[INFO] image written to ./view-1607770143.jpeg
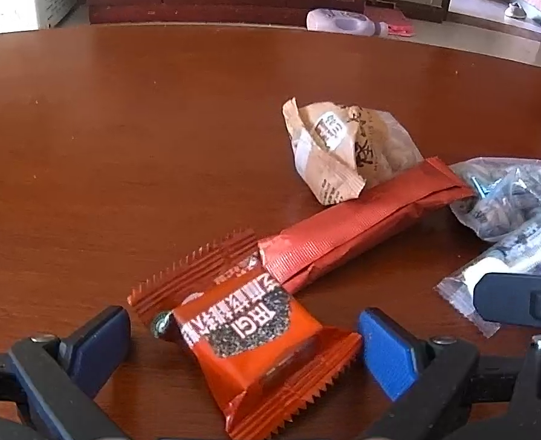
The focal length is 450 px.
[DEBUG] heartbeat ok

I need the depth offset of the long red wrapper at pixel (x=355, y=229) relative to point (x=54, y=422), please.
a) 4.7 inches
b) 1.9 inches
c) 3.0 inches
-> a) 4.7 inches
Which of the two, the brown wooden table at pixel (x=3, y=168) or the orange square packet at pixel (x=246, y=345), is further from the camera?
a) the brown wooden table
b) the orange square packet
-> a) the brown wooden table
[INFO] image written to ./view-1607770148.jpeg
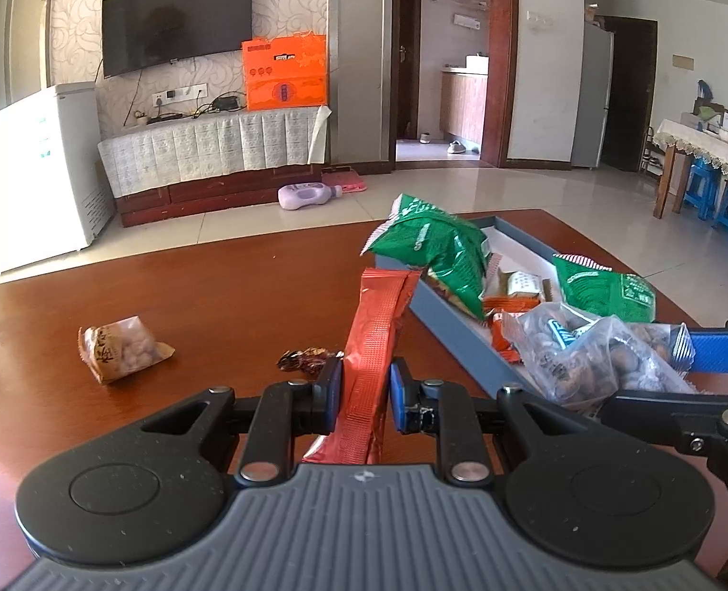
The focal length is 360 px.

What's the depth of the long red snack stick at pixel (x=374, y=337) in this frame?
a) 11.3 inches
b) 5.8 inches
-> b) 5.8 inches
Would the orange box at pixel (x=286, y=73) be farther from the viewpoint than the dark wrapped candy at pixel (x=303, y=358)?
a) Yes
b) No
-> a) Yes
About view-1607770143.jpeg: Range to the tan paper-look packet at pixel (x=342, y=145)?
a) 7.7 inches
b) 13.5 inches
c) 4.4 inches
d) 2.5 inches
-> a) 7.7 inches
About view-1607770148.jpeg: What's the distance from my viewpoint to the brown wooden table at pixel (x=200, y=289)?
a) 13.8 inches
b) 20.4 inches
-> a) 13.8 inches
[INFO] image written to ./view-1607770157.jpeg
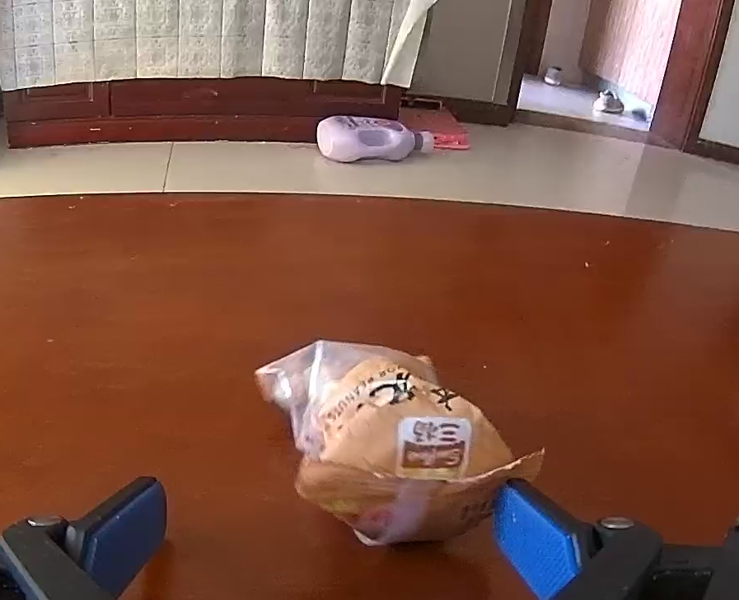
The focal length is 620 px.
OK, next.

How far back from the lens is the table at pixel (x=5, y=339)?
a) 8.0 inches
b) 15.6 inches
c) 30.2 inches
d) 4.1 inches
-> a) 8.0 inches
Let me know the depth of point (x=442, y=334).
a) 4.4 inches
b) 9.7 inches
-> b) 9.7 inches
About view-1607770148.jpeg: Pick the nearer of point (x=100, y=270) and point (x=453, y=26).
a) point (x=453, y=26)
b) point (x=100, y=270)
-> b) point (x=100, y=270)
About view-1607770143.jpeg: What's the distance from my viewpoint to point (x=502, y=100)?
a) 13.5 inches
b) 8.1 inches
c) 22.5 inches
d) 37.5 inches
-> a) 13.5 inches
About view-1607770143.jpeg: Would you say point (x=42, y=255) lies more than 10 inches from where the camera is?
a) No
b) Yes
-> a) No
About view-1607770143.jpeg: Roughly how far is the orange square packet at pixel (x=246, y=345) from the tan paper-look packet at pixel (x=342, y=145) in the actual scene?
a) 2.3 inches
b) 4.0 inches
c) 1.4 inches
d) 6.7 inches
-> b) 4.0 inches
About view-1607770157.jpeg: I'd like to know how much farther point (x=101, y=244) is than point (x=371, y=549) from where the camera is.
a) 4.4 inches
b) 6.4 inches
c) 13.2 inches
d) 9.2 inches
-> a) 4.4 inches
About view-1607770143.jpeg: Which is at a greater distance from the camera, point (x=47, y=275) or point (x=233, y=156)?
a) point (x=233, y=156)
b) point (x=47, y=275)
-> a) point (x=233, y=156)
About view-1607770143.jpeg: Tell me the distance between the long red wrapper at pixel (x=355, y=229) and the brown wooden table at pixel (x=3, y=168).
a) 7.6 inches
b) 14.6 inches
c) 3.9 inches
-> a) 7.6 inches
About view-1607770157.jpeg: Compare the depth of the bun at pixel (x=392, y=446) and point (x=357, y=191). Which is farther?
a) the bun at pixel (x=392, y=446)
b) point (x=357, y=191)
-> b) point (x=357, y=191)
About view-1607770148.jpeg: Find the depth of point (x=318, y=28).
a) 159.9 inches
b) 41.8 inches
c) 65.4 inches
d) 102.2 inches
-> c) 65.4 inches
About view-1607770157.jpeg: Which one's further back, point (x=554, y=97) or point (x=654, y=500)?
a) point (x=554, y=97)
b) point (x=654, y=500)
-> a) point (x=554, y=97)
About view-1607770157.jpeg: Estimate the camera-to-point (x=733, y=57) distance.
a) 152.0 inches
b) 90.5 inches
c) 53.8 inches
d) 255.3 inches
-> b) 90.5 inches
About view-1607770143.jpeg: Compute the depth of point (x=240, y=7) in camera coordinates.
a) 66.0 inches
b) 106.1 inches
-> a) 66.0 inches
